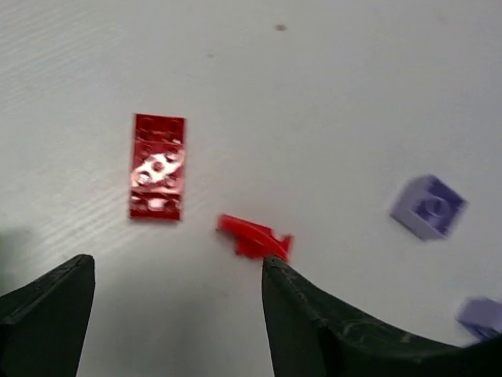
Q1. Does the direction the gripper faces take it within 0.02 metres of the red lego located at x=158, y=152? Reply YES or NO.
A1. NO

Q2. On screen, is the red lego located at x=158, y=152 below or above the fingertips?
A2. above

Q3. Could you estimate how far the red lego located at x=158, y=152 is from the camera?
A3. 0.243 metres

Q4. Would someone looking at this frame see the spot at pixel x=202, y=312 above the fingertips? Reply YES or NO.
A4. NO

